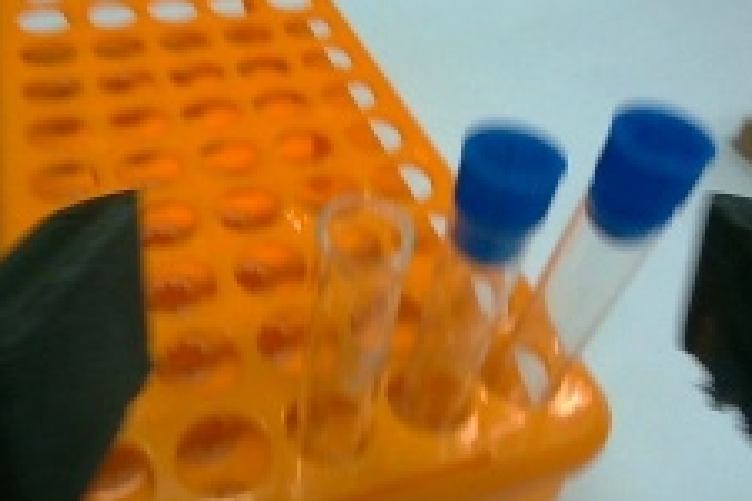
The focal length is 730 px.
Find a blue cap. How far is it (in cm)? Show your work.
Pixel: (660, 151)
Opposite edges: (605, 228), (677, 116)
Size in the image = sqrt((677 - 605)^2 + (228 - 116)^2) = 133 px
Physical size ≈ 2.1 cm
Depth = focal length * physical size / size in the image = 730 * 2.1 / 133 = 11.5 cm
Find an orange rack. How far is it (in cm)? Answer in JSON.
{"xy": [192, 85], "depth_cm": 23.6}
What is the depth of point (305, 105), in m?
0.235
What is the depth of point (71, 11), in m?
0.263
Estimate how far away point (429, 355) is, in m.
0.141
